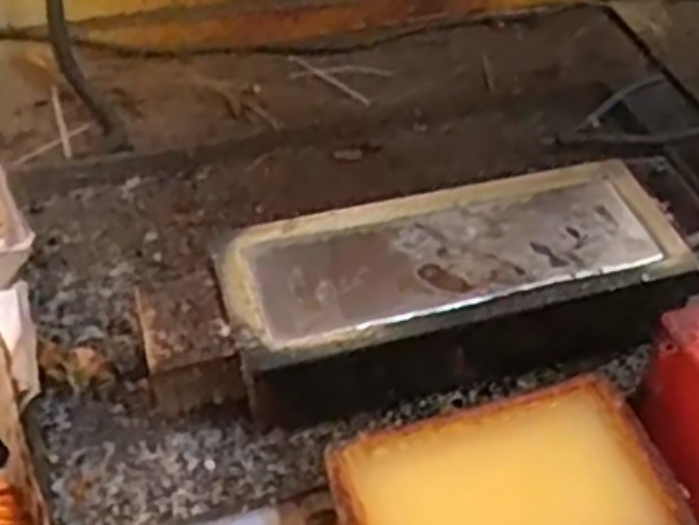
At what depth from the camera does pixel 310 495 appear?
666 millimetres

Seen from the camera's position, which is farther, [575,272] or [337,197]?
[337,197]

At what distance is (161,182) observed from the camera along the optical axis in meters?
0.916

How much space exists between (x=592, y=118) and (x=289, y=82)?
0.322m

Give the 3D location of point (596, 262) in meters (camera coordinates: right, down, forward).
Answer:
(0.185, 0.000, 0.719)

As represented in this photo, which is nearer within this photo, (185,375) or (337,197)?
(185,375)

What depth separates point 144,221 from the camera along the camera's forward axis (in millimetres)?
875

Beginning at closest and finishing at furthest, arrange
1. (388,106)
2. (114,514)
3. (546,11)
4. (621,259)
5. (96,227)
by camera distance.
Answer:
1. (114,514)
2. (621,259)
3. (96,227)
4. (388,106)
5. (546,11)

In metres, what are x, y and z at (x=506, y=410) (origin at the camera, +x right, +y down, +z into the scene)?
(0.104, 0.098, 0.640)

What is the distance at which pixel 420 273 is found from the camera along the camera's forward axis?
2.343 ft

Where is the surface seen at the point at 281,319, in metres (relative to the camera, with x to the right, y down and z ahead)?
(-0.045, 0.039, 0.675)

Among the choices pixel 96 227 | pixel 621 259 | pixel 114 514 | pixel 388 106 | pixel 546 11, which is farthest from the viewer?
pixel 546 11

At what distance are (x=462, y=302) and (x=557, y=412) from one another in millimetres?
103

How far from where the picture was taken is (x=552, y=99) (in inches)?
40.24

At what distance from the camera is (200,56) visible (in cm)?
110.9

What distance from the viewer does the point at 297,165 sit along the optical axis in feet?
3.090

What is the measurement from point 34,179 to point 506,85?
47.6 cm

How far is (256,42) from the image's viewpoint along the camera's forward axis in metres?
1.127

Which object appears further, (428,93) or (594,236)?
(428,93)

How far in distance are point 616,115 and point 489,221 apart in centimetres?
32.4

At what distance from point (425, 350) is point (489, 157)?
32.9 cm

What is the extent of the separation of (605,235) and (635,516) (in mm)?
234

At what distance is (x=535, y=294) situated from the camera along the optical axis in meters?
0.685
